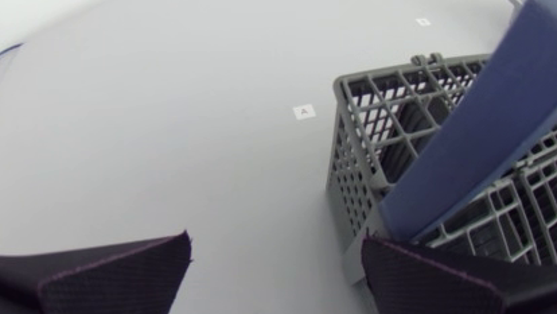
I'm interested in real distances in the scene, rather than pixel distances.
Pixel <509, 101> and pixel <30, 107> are 49 centimetres apart.
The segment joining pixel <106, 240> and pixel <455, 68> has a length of 29 centimetres.
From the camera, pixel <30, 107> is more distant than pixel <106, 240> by 10 centimetres.
